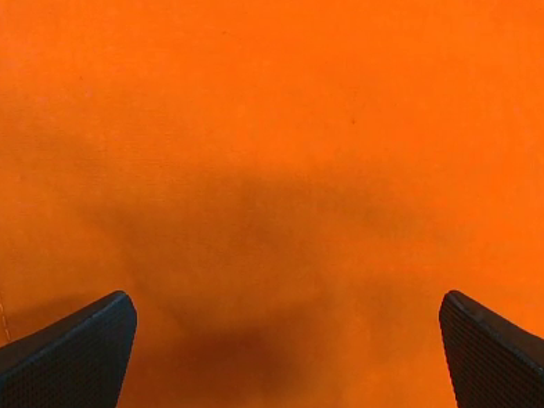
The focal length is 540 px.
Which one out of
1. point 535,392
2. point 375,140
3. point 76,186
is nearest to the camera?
point 535,392

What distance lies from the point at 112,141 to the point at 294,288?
74mm

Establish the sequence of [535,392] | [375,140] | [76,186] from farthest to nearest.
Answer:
[375,140] > [76,186] > [535,392]

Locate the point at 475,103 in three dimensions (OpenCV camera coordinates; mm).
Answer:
(79, -39, 208)

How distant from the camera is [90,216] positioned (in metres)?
0.168

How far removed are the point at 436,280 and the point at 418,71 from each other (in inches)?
3.08

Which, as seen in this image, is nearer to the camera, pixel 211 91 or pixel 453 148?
pixel 211 91

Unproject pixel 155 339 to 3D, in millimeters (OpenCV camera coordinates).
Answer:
(-36, 42, 169)

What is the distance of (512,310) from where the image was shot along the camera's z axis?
0.203 metres

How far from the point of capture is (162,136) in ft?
0.572

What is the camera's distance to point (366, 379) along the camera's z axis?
0.605 feet

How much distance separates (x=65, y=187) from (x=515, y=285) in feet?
0.544

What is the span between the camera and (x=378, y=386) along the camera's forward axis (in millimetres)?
185

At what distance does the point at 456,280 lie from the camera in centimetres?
19.9

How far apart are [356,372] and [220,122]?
0.097m

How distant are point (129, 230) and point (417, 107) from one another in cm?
11.2

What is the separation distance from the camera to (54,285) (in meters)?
0.164

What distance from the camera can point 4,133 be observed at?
6.43 inches

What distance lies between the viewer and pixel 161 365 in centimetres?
16.8

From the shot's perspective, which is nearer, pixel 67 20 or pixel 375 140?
pixel 67 20

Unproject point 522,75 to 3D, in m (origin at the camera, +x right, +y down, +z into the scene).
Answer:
(0.101, -0.052, 0.215)

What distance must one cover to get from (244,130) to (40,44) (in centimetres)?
6.6
